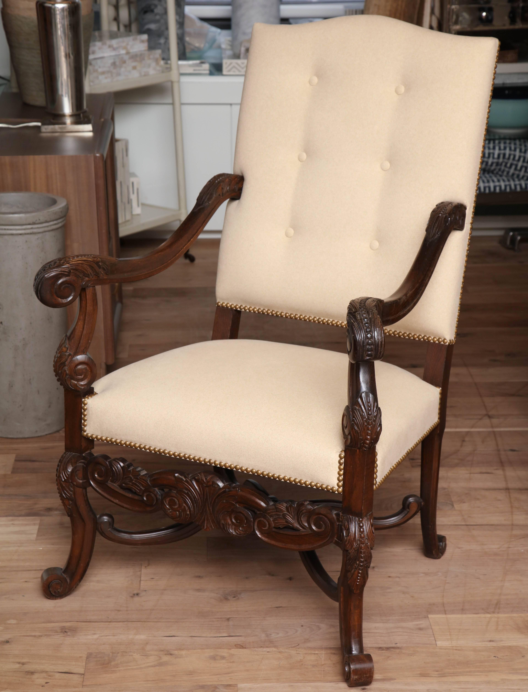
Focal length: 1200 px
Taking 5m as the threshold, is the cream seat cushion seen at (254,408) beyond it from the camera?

no

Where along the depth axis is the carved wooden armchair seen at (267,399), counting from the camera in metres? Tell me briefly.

Roughly 2.23m.

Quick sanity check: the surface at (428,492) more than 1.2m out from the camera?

yes

